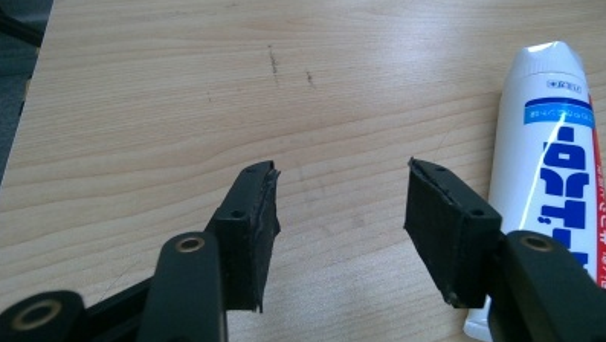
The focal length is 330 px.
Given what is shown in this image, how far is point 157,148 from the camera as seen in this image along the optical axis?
18.2cm

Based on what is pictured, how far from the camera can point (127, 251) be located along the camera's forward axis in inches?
5.96

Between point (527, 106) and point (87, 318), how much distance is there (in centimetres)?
18.8

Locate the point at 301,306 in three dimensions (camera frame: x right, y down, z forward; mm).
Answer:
(-1, 56, 138)

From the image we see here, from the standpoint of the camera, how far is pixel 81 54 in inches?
8.89

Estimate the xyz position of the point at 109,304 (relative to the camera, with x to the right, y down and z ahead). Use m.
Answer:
(-0.037, 0.025, 0.063)

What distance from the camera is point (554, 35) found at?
242 mm

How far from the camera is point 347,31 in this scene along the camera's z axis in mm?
241

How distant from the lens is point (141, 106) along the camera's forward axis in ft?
0.655

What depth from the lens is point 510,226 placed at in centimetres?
13.6

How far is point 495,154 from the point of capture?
166 mm

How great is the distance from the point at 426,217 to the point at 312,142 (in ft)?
0.337

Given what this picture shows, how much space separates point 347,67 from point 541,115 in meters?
0.114

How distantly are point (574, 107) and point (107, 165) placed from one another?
23.5 centimetres

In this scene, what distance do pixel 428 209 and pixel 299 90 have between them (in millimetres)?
137

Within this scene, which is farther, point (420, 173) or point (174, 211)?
point (174, 211)

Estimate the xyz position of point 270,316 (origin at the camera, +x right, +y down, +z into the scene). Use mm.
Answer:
(-13, 60, 136)

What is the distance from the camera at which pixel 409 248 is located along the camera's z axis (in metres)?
0.152

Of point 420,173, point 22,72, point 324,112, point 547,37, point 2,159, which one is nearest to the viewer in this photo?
point 420,173

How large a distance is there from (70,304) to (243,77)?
0.179 meters

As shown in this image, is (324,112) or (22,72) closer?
(324,112)

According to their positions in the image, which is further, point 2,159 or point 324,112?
point 2,159

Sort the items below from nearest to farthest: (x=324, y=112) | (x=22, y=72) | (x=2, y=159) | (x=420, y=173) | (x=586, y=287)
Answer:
(x=586, y=287)
(x=420, y=173)
(x=324, y=112)
(x=2, y=159)
(x=22, y=72)
